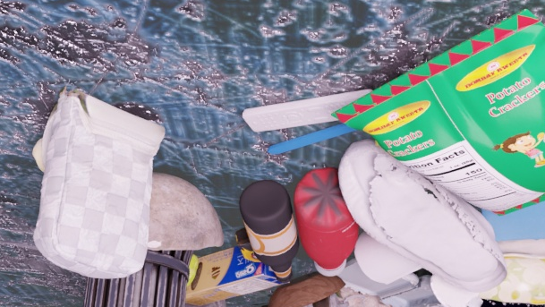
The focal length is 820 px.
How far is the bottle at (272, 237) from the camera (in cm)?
101.1
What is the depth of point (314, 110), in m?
0.778
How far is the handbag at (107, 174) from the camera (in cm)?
79.9
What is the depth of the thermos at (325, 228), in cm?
100.1
